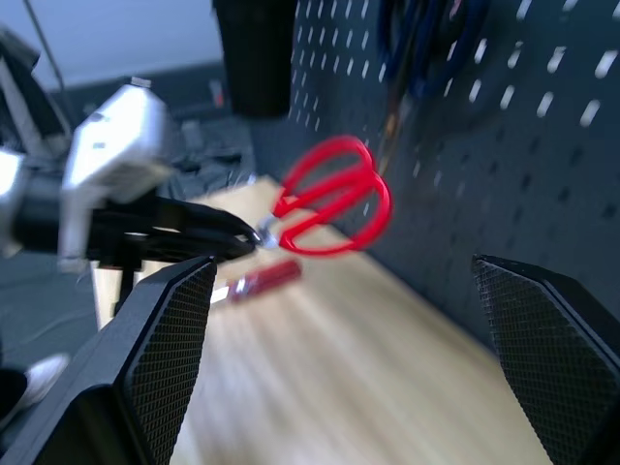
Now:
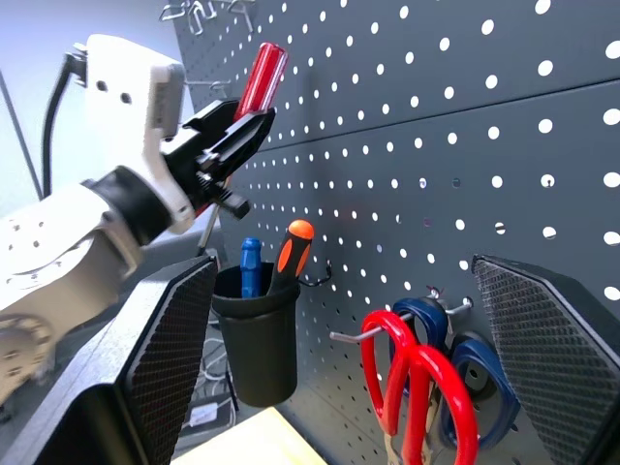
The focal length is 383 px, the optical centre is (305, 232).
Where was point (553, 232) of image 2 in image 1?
out of view
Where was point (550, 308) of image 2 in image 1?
on the gripper
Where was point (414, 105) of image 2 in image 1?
out of view
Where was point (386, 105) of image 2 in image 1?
out of view
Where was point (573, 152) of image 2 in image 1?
out of view
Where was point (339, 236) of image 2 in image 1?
out of view
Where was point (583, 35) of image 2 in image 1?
out of view
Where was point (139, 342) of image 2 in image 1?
on the gripper
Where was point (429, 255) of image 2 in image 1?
out of view
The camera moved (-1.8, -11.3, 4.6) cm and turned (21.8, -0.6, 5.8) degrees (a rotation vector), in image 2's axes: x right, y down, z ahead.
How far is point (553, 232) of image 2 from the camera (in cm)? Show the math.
Same point in image 1: out of view, so can't triangulate
Depth ~ 16.7 cm
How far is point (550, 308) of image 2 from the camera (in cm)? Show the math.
Same point in image 1: it moves with the camera, so can't triangulate
Depth ~ 7.4 cm
